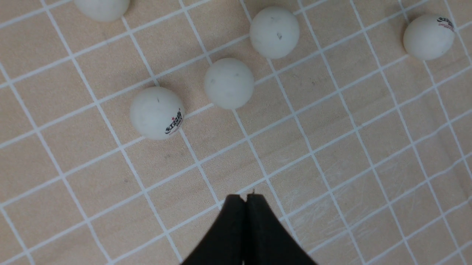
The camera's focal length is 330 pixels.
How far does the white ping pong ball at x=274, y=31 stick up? 39 mm
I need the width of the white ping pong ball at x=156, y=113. 38 mm
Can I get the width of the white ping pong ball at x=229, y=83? 38 mm
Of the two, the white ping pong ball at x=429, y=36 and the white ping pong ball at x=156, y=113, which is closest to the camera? the white ping pong ball at x=156, y=113
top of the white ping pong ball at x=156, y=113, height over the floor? 38 mm
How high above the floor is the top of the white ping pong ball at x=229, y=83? 38 mm
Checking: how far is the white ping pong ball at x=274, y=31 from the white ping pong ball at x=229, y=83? 53 mm
